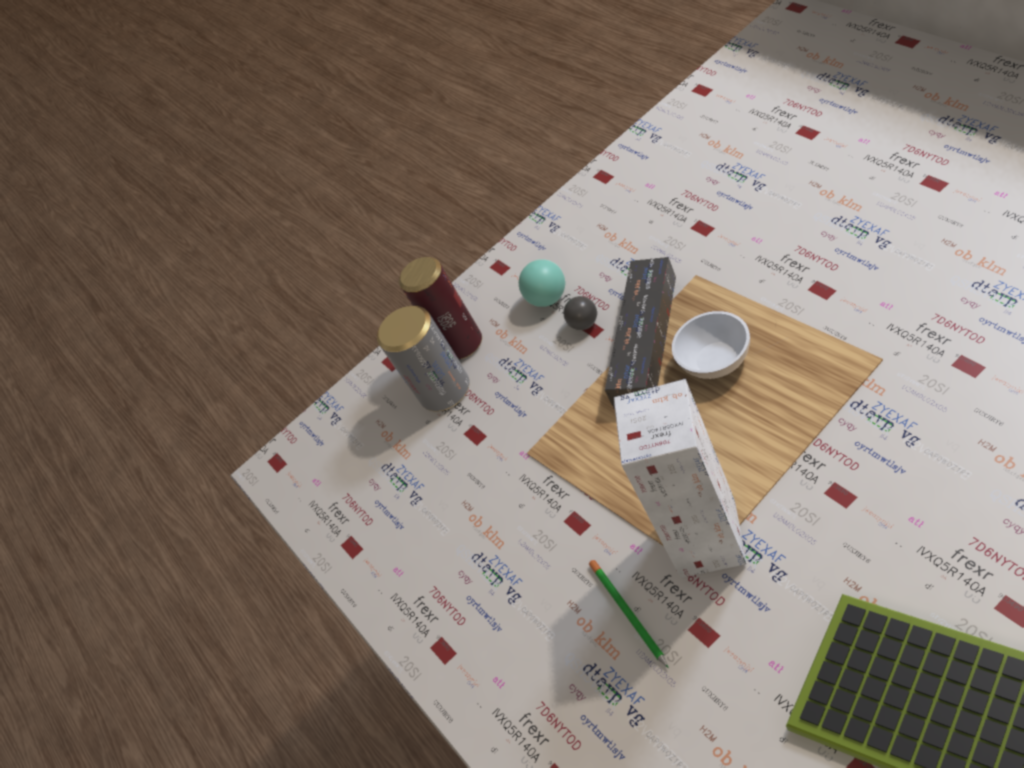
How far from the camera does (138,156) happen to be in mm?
3448

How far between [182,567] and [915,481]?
1.680 m

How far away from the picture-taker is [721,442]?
3.763 ft

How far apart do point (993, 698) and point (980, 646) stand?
4.6 cm

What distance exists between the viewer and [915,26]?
1424mm

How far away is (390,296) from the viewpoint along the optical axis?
2.605 meters

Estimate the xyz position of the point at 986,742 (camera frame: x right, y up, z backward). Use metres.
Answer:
(0.369, -0.279, -0.872)

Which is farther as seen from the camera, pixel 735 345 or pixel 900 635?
pixel 735 345

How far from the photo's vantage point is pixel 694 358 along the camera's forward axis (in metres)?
1.220

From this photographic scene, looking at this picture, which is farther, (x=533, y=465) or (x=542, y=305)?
(x=542, y=305)

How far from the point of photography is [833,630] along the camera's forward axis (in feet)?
3.187

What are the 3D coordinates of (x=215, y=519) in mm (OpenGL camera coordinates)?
(-626, -286, -2369)

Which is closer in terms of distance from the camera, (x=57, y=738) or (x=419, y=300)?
(x=419, y=300)

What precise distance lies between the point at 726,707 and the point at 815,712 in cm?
8.1

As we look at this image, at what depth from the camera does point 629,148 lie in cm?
149.0

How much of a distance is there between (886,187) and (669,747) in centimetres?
68.6

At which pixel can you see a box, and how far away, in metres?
[641,327], 1.233 metres

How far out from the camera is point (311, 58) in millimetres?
3429

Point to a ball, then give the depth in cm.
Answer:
(541,283), 132.3 cm
